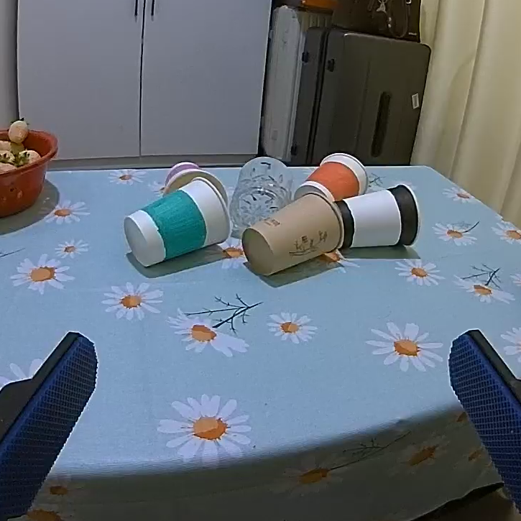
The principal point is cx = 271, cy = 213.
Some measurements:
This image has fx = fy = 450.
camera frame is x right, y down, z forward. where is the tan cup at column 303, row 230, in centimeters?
(2.8, 1.7, 43.7)

